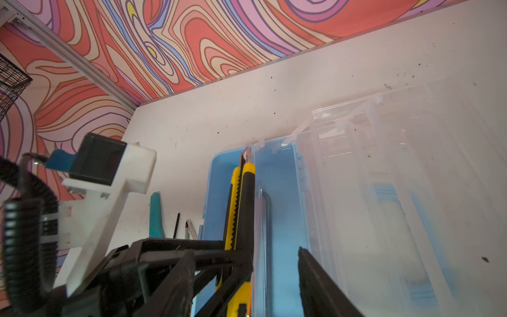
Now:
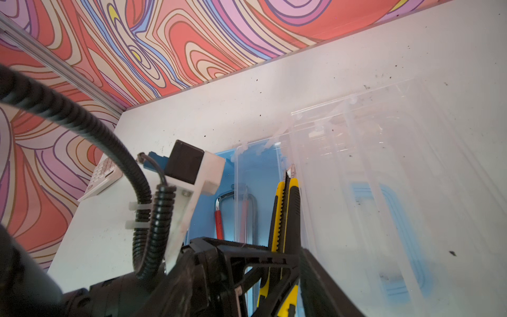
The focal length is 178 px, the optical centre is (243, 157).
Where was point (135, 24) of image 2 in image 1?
[152, 21]
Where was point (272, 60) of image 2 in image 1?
[287, 57]
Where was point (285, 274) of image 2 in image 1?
moved
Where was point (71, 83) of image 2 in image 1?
[89, 78]
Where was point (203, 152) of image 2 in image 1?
moved
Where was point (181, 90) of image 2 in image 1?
[194, 87]
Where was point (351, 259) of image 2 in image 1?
[369, 261]
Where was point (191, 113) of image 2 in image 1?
[205, 110]
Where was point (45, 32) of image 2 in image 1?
[66, 28]
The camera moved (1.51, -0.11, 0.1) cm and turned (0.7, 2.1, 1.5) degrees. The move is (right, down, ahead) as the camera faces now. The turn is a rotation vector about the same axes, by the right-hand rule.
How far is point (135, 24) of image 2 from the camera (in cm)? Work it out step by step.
Match in image 1: (152, 21)
Lens distortion: small, but non-square pixels can throw off triangulation
Depth ≈ 47.9 cm
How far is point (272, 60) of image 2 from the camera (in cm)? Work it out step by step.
Match in image 1: (287, 57)
Lens distortion: small, but non-square pixels can throw off triangulation
Depth ≈ 47.9 cm
